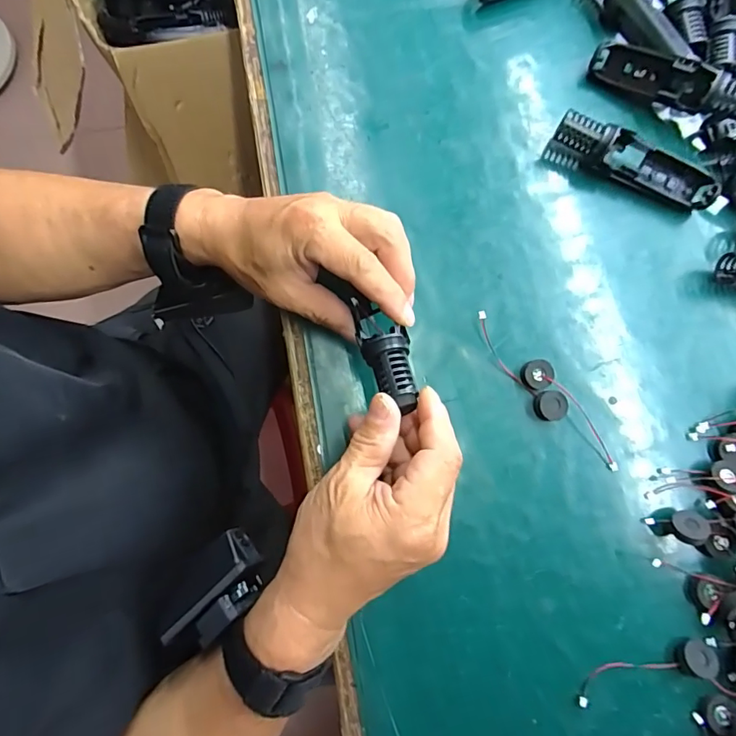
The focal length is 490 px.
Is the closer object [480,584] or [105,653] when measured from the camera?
[105,653]

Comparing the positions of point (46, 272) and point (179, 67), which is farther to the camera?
point (179, 67)

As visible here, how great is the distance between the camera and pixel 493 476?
345 millimetres

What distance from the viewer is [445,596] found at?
33.1cm

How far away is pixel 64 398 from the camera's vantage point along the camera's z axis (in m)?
0.294

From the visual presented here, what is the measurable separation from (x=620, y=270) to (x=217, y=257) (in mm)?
292

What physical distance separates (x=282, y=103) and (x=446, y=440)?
0.974ft

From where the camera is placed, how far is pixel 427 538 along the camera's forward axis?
253 millimetres

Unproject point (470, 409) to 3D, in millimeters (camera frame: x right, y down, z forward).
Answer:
(72, 29, 351)

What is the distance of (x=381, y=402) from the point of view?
0.925ft

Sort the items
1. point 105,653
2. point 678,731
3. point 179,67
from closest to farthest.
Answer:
point 105,653 → point 678,731 → point 179,67

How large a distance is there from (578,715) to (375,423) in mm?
232

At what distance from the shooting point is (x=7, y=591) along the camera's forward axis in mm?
215

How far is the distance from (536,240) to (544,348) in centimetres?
8.3

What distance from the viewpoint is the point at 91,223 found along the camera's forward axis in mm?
318

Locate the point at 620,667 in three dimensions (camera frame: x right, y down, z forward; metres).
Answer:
(0.162, 0.192, 0.327)

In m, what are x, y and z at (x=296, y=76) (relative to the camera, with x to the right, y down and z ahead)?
(-0.058, -0.234, 0.385)

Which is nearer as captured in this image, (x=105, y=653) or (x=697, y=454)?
(x=105, y=653)

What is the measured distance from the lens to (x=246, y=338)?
0.631m

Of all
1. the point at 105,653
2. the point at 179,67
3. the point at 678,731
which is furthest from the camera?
the point at 179,67

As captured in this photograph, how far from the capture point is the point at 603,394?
0.355m

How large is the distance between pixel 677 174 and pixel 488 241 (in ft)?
0.489

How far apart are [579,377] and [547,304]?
0.057m
